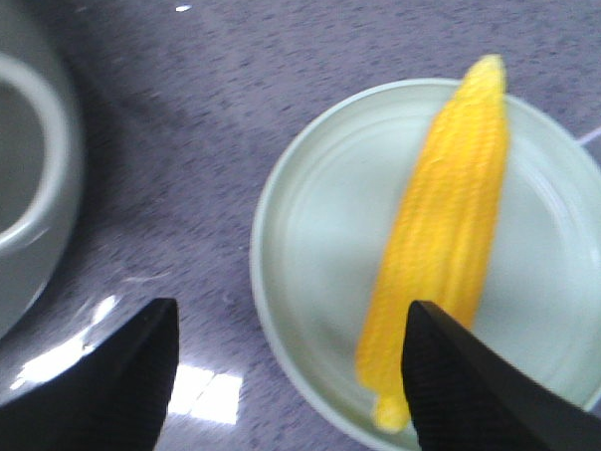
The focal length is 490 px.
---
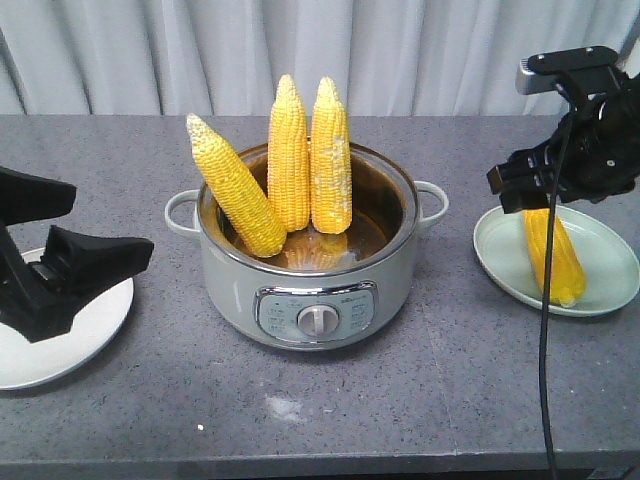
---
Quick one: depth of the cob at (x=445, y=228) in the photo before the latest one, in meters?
0.231m

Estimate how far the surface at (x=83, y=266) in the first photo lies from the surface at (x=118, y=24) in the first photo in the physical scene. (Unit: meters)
0.144m

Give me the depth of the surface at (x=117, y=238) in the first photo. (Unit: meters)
0.275m

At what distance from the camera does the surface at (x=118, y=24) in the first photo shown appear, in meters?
0.293m

